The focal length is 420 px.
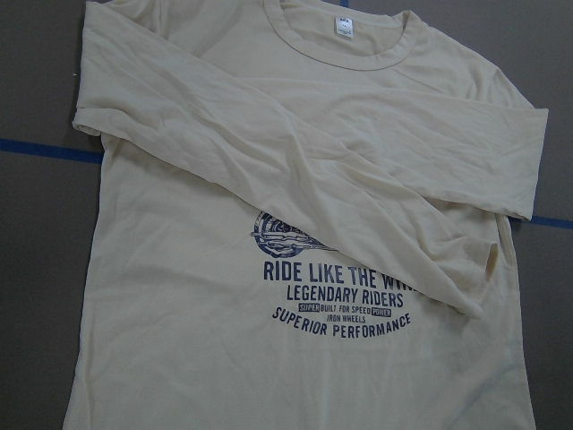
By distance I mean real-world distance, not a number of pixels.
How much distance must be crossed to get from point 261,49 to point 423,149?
19.8 cm

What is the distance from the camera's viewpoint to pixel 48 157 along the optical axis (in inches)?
13.09

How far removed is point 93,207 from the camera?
331 millimetres

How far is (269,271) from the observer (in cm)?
35.5

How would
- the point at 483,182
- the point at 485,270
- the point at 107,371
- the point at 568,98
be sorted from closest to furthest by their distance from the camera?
the point at 107,371 < the point at 485,270 < the point at 483,182 < the point at 568,98

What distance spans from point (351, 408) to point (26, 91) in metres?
0.373

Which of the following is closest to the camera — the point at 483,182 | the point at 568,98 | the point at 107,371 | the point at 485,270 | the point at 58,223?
the point at 107,371

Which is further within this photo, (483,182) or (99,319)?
(483,182)

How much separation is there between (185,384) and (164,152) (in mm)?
188

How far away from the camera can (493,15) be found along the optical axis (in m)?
0.549

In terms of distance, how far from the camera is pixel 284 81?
41.9 centimetres

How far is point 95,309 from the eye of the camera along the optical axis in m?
0.309

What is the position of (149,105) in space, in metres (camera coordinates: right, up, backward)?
(-0.120, 0.098, -0.366)

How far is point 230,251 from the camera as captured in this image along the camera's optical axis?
352 mm

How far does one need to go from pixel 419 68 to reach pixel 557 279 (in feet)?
0.916

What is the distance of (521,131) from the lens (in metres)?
0.493

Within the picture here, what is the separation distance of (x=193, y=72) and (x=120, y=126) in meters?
0.094

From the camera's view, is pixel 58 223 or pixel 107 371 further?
pixel 58 223

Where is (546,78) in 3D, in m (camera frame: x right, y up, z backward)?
(0.340, 0.182, -0.543)

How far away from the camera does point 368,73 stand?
455 millimetres

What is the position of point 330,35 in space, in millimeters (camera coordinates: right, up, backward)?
(48, 198, -454)

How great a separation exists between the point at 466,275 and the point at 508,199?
110 millimetres

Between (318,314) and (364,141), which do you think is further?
(364,141)
